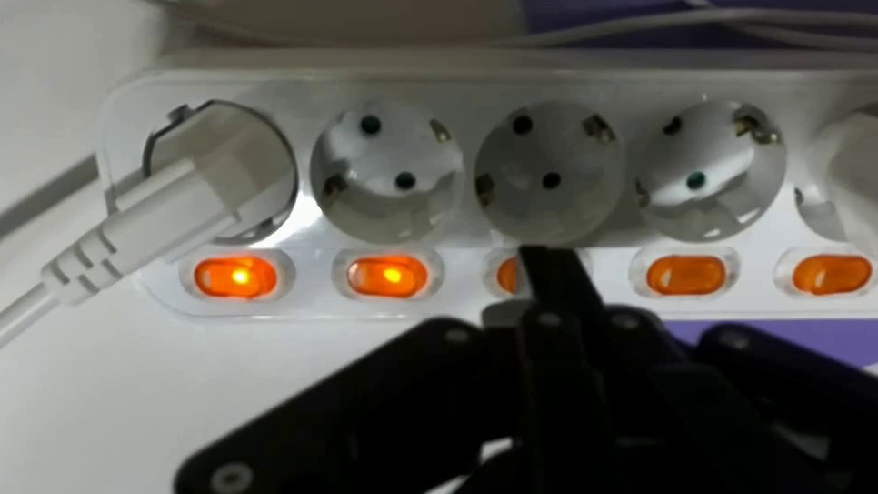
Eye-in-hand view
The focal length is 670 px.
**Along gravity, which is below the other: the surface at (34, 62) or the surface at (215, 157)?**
It's the surface at (34, 62).

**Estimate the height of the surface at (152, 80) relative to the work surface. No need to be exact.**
Its height is 4 cm.

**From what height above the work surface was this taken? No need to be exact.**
The camera is at 20 cm.

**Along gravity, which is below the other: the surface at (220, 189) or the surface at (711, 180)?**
The surface at (711, 180) is lower.

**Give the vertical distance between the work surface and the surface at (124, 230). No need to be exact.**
Its height is 6 cm.

